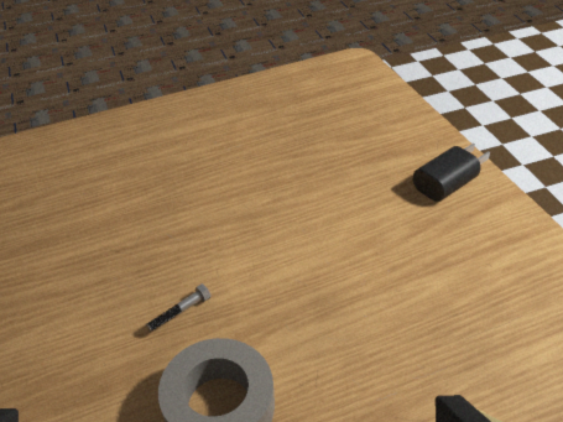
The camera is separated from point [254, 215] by 42.1 centimeters.
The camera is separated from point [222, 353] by 32.2 centimeters.
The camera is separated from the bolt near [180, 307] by 35.9 centimeters.
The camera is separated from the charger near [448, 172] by 41.9 centimeters.
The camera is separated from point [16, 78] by 199.5 centimeters.
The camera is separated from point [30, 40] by 217.2 centimeters.
